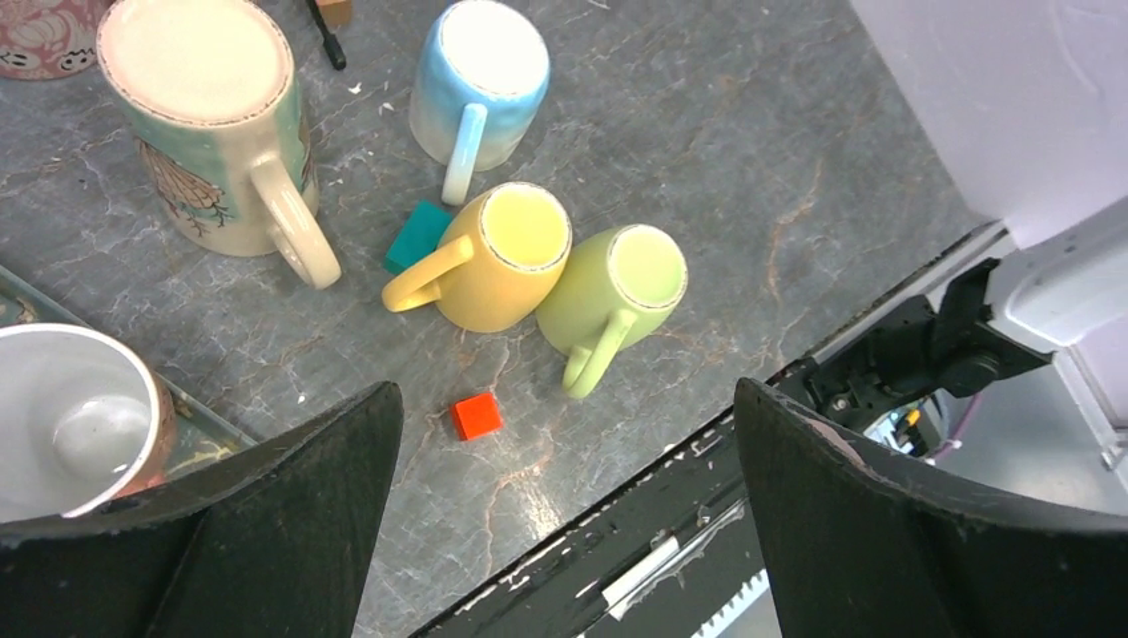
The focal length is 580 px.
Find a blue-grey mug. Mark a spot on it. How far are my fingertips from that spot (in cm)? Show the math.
Where the fingertips would meet: pixel (565, 392), depth ≈ 14.9 cm
Blue-grey mug: pixel (479, 89), depth ≈ 35.7 cm
Ahead = object depth − fingertip depth = 35.7 − 14.9 = 20.8 cm
Right of the fingertips ≈ -5.6 cm
Down from the fingertips ≈ -16.2 cm
Total distance = √(ahead² + right² + down²) = √(20.8² + (-5.6)² + (-16.2)²) = 27.0 cm
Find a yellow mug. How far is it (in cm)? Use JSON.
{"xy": [487, 275], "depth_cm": 33.3}
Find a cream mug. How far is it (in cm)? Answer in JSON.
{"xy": [193, 53], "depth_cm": 24.8}
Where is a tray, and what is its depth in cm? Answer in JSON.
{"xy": [209, 439], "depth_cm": 33.0}
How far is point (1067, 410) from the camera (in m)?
0.653
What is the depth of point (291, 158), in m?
0.298
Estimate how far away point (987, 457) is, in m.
0.582
